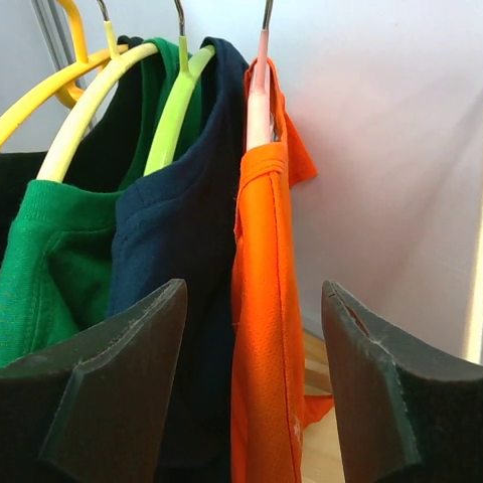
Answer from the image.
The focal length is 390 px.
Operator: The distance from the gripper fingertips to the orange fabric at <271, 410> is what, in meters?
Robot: Around 0.043m
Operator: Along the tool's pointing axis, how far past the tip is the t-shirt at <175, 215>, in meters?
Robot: Around 0.037m
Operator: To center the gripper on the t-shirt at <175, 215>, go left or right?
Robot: Left
